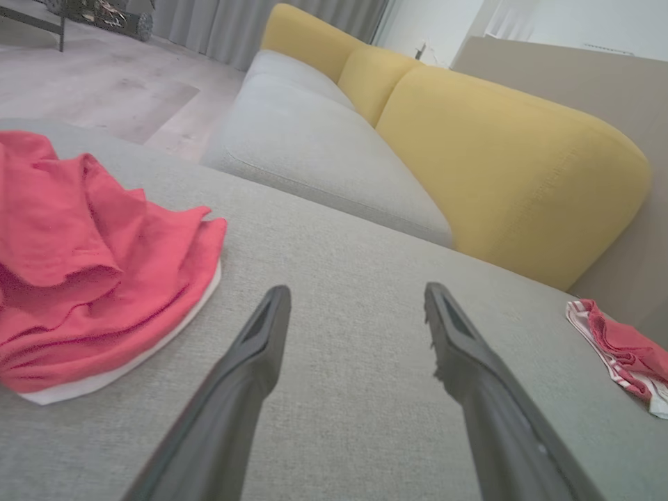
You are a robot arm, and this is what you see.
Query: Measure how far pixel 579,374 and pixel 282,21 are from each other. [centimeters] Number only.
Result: 296.1
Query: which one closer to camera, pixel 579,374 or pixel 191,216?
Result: pixel 191,216
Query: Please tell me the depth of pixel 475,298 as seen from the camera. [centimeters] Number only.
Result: 40.1
